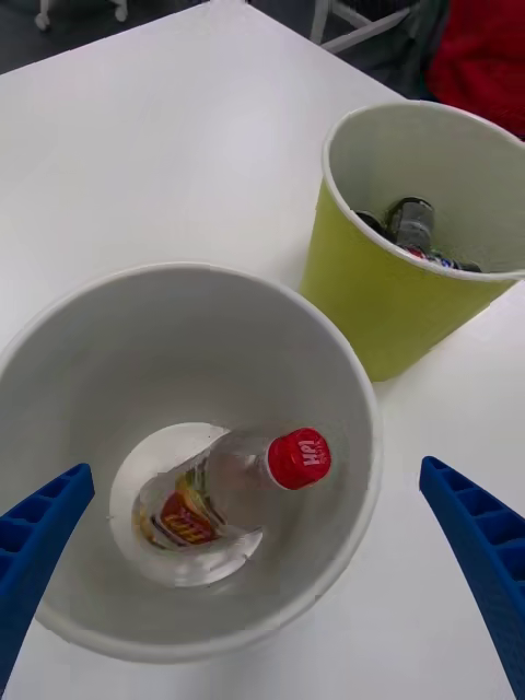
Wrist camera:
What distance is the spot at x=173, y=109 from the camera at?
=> 69.8 cm
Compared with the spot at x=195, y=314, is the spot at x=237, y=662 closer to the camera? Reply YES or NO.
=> NO
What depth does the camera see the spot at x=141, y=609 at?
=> 24.6 cm
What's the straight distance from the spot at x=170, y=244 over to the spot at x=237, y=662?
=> 46.0 cm
